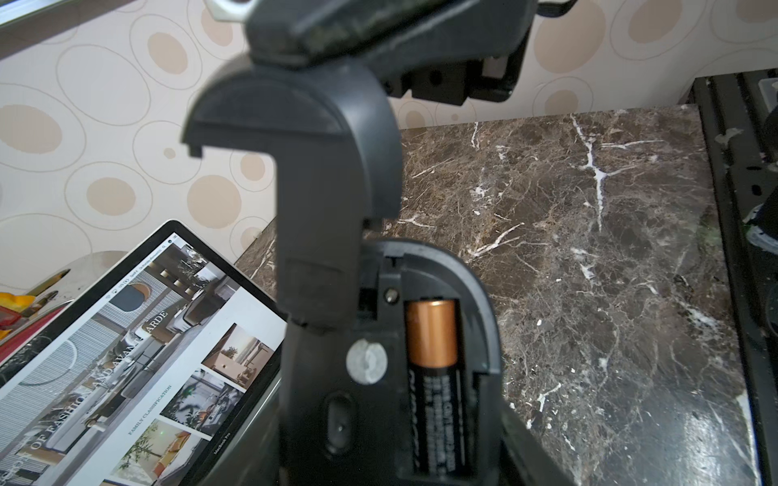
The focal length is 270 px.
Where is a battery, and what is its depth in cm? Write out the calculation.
Pixel: (430, 316)
Edges: (409, 390), (461, 386)
Span in the image = √((461 − 409)² + (390 − 386)²) = 52 px
Actual span ≈ 1.3 cm
Depth = focal length × actual span ÷ span in the image = 270 × 1.3 ÷ 52 = 6.8 cm
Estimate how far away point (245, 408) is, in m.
0.333
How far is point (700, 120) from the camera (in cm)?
37.7
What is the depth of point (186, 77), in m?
0.504
